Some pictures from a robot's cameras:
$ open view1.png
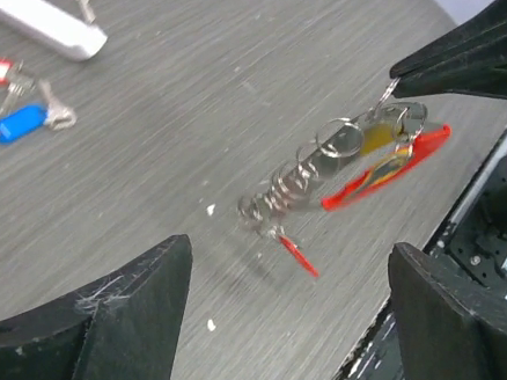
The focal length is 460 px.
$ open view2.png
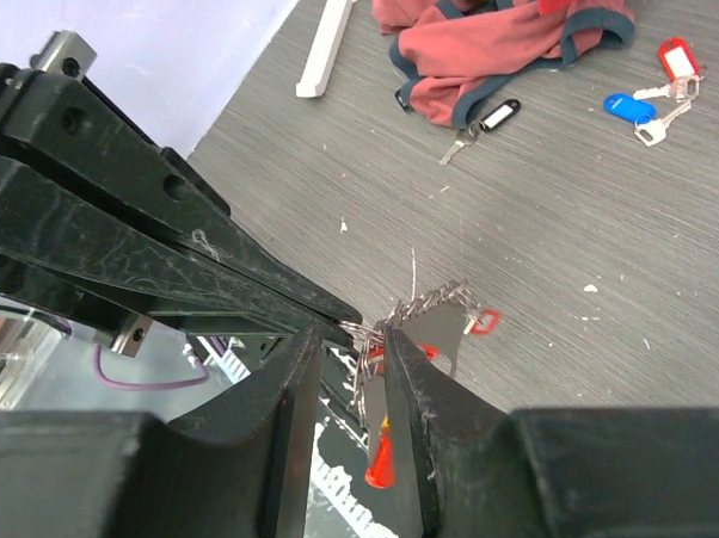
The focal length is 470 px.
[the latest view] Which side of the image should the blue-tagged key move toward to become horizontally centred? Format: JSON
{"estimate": "left"}
